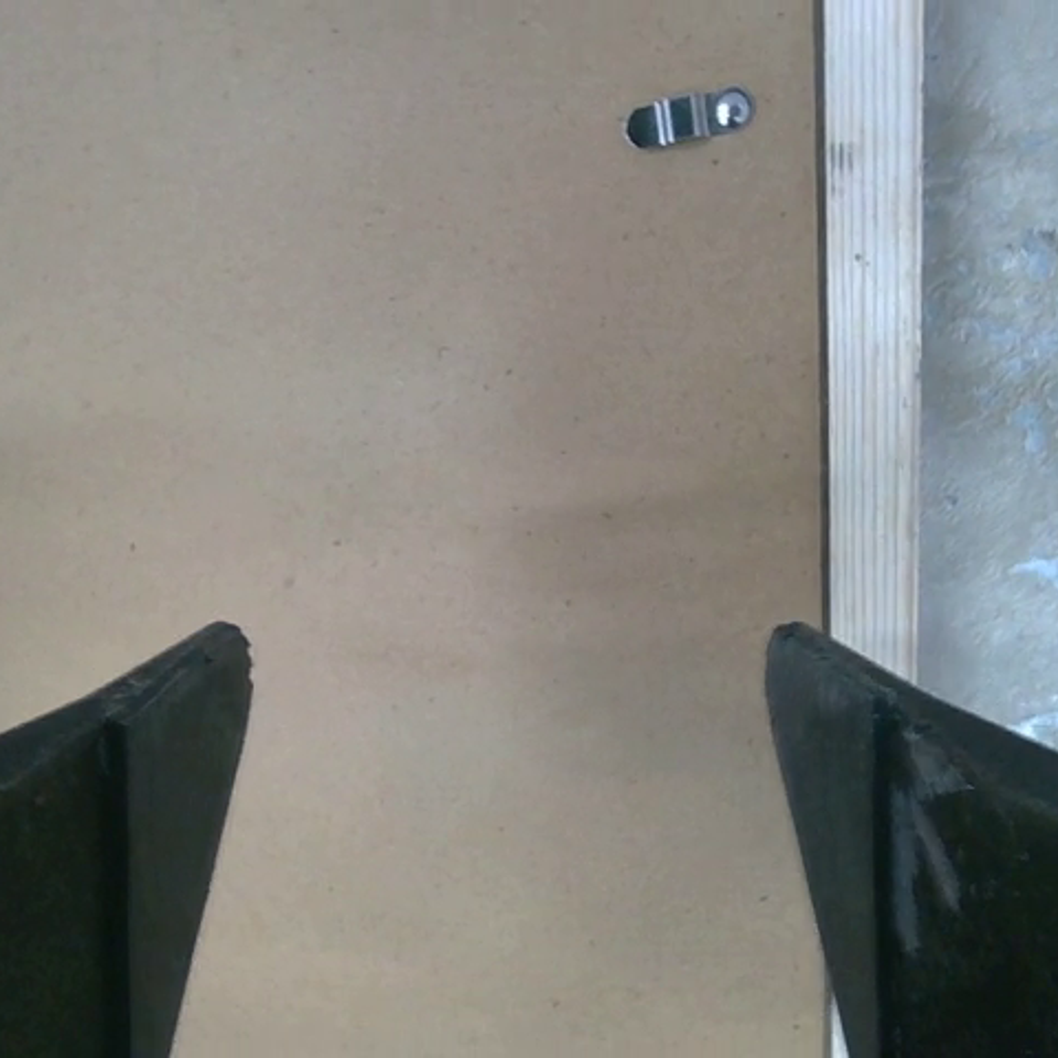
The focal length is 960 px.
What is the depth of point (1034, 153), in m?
0.168
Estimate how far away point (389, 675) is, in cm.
22.7
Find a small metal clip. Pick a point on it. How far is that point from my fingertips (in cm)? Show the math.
Where the fingertips would meet: at (507, 643), depth ≈ 15.0 cm
Small metal clip: at (697, 115), depth ≈ 18.0 cm
Forward = object depth − fingertip depth = 18.0 − 15.0 = 3.0 cm
Right of the fingertips ≈ 3.6 cm
Down from the fingertips ≈ -9.6 cm
Distance = √(forward² + right² + down²) = √(3.0² + 3.6² + (-9.6)²) = 10.7 cm
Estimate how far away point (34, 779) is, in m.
0.085
